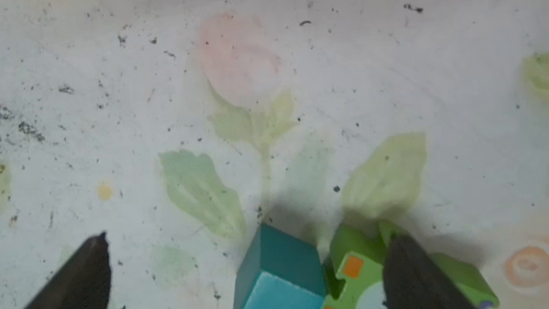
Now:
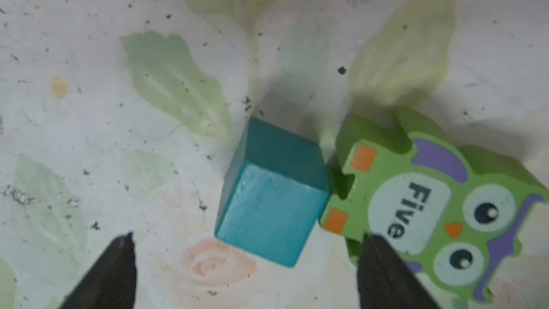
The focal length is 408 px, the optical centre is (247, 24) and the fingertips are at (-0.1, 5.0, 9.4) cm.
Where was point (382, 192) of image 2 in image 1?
[367, 294]
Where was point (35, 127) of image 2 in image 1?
[80, 223]
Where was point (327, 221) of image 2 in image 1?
out of view
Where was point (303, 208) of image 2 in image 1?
[304, 305]
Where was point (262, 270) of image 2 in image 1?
out of view
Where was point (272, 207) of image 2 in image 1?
[280, 306]
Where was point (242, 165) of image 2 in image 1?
[258, 271]
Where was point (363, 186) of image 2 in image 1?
[352, 289]
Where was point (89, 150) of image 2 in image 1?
[125, 244]
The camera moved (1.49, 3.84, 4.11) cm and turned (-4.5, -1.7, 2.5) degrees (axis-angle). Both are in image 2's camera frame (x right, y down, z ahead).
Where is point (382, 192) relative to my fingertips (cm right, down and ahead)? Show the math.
Match in image 1: (367, 294)
Lens distortion: small, but non-square pixels can throw off triangulation
Estimated depth ≈ 14.4 cm
Right of the camera ≈ 4.8 cm
Down from the camera ≈ 5.5 cm
From the fingertips = (right, down, depth) − fingertips = (4.8, 5.5, 14.4) − (-0.1, 5.0, 9.4) = (4.9, 0.5, 5.0) cm
If I closed now, would that point be between the fingertips? no
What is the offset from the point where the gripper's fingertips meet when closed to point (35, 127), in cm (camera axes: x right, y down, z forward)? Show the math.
Match in image 1: (80, 223)
Lens distortion: small
With the camera's turn undone = (80, 223) rotated by (4.5, 1.7, -2.5) degrees = (107, 189)
Parallax in x = 107 − 35 = 72 px
Pixels from centre = 107 − 247 = -140 px
Depth = (focal length × move right − pixels from centre × move ahead) / parallax = (408 × 1.49 − (-140) × 4.11) / 72 = (607.92 − (-575.4)) / 72 = 1183.32 / 72 = 16.4 cm
Right of the camera ≈ -8.5 cm
Down from the camera ≈ 3.8 cm
From the fingertips = (right, down, depth) − fingertips = (-8.5, 3.8, 16.4) − (-0.1, 5.0, 9.4) = (-8.4, -1.2, 7.0) cm
If I closed now, would that point be between the fingertips? no
